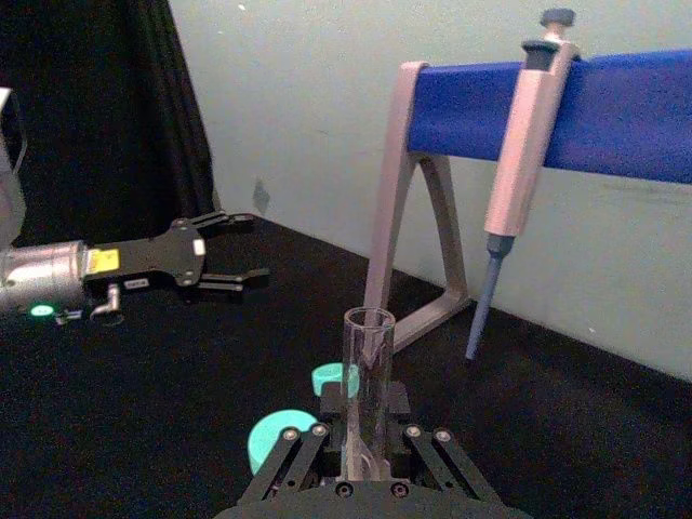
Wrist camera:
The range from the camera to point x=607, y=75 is 0.25 metres.
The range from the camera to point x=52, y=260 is 0.34 metres.
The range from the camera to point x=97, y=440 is 0.36 metres.
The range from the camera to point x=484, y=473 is 0.31 metres.
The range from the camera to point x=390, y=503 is 0.10 metres.
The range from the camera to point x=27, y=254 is 0.34 metres.
